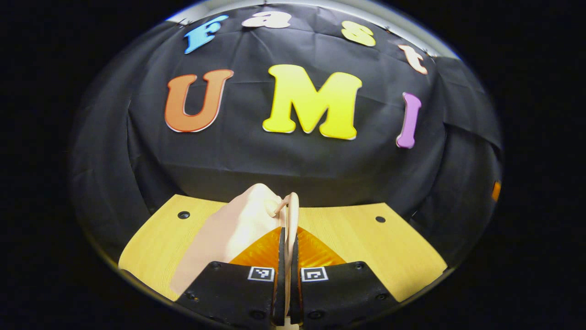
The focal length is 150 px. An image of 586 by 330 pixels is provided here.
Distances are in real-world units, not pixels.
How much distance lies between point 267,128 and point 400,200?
77.9cm

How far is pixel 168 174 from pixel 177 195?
0.388 feet

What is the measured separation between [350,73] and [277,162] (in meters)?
0.458

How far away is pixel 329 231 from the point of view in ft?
1.493

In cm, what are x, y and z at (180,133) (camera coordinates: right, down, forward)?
(-42.0, -14.0, 41.2)

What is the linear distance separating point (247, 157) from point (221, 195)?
21.0cm

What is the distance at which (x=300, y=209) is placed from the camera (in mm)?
570

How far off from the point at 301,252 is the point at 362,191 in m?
0.562

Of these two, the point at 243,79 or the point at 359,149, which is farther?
the point at 359,149

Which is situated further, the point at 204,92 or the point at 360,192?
the point at 360,192

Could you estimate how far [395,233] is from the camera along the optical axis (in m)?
0.414

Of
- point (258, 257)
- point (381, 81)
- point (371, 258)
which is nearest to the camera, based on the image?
point (258, 257)

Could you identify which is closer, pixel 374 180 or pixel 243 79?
pixel 243 79

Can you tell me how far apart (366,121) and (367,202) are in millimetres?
403

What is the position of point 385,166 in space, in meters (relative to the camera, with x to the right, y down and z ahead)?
(0.396, 0.000, 0.527)

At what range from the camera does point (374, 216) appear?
536 millimetres

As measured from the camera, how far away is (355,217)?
53.3cm

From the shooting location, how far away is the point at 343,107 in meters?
0.435

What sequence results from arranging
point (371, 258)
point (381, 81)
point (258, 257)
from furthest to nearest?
point (381, 81), point (371, 258), point (258, 257)

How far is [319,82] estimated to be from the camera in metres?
0.401

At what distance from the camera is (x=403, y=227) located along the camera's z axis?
0.441 meters

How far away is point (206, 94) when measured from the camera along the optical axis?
0.379m

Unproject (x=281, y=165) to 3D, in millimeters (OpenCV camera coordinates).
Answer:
(-37, -3, 483)
